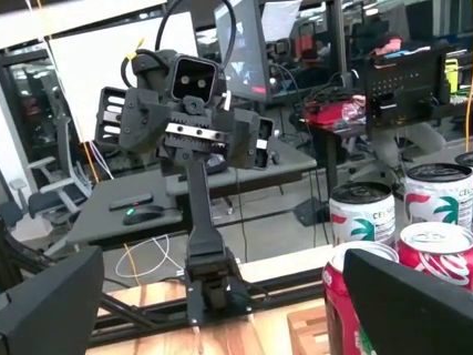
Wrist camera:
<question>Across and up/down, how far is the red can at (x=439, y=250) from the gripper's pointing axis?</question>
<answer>Right 7.2 in, down 3.3 in.</answer>
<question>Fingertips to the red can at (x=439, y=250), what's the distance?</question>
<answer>10.0 in.</answer>
